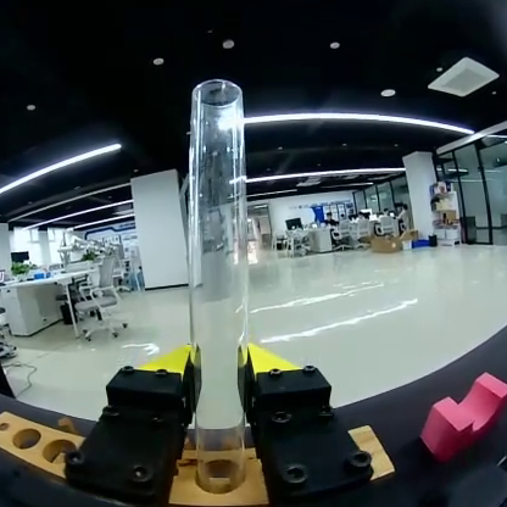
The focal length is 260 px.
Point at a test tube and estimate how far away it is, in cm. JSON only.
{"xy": [216, 152], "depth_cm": 9.5}
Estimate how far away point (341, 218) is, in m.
5.34
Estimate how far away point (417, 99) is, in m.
2.67
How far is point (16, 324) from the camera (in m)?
2.61
